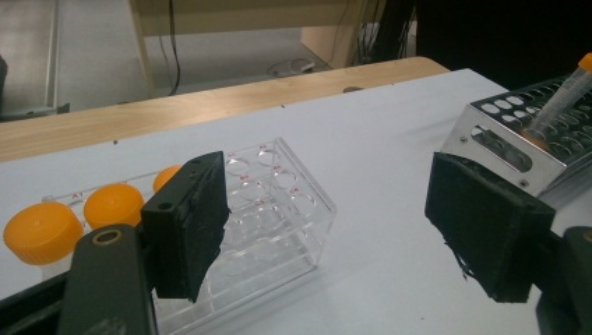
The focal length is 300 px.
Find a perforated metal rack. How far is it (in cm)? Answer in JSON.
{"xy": [535, 158], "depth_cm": 27.2}
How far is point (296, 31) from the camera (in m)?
2.48
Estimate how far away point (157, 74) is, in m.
1.69
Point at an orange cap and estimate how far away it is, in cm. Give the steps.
Location: (43, 232)
Endpoints: (26, 208), (60, 259)
Apparent span = √((60 − 26)² + (259 − 208)²) = 61 px
Actual span ≈ 2.3 cm
Distance = focal length × actual span / apparent span = 300 × 2.3 / 61 = 11.3 cm
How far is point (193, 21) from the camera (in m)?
1.33
